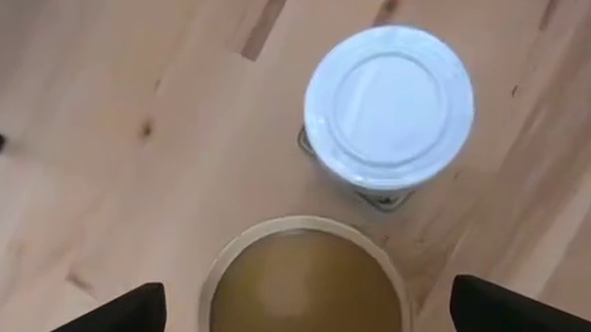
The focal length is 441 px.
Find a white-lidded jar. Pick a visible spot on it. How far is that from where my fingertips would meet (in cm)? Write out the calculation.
Where the fingertips would meet: pixel (307, 302), depth ≈ 11.0 cm
White-lidded jar: pixel (388, 106), depth ≈ 12.0 cm
Forward = object depth - fingertip depth = 12.0 - 11.0 = 1.0 cm
Right of the fingertips ≈ 2.3 cm
Down from the fingertips ≈ -5.2 cm
Distance = sqrt(forward^2 + right^2 + down^2) = sqrt(1.0^2 + 2.3^2 + (-5.2)^2) = 5.8 cm
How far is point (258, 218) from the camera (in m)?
0.236
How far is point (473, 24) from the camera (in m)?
0.216
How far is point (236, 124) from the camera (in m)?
0.238
